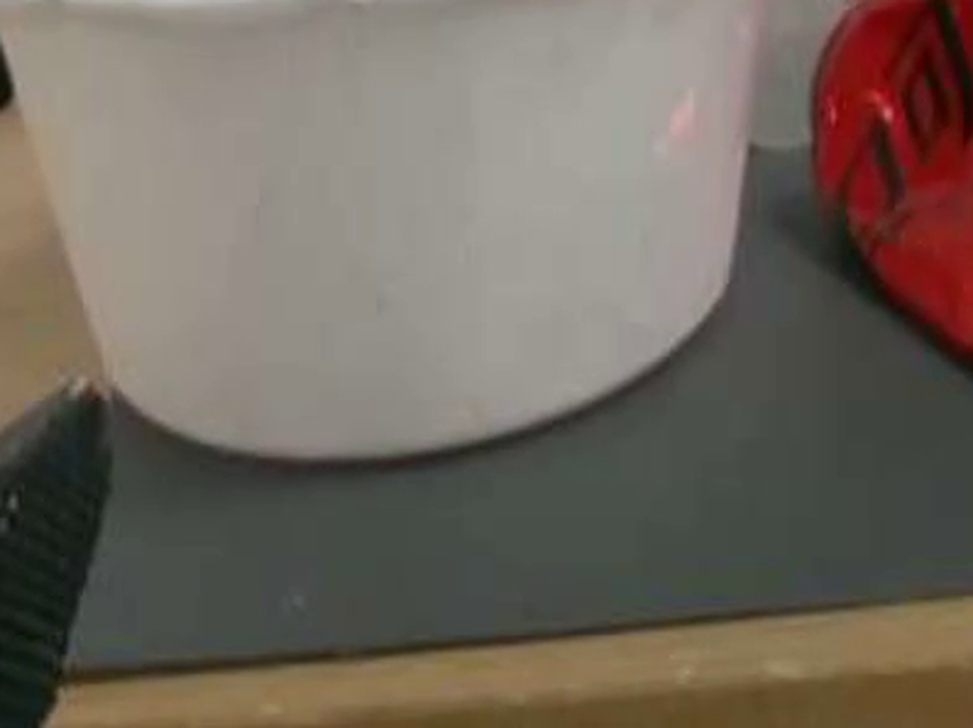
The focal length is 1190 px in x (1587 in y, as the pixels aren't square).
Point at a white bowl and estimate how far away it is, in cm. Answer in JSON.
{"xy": [392, 108], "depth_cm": 25.7}
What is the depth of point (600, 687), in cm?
23.7
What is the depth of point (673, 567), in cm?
25.9
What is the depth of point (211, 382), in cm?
29.7
